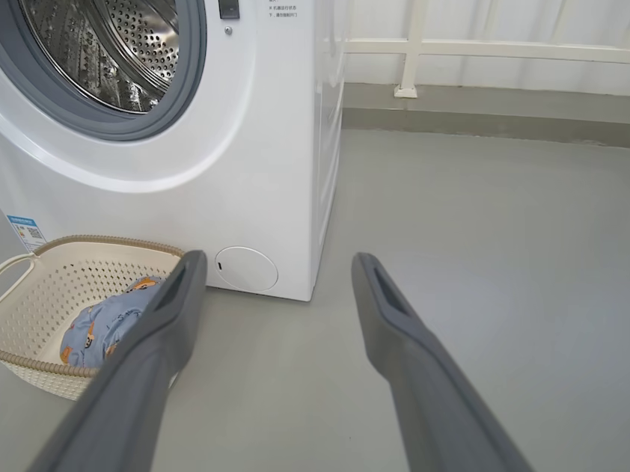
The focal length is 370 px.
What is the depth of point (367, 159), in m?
1.006
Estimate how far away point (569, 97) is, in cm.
110.1
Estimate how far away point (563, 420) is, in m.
0.447
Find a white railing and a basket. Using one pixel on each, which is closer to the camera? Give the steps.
White railing: pixel (419, 46), depth ≈ 108.1 cm
Basket: pixel (83, 267), depth ≈ 62.3 cm
Comparison: 62.3 < 108.1
Answer: basket
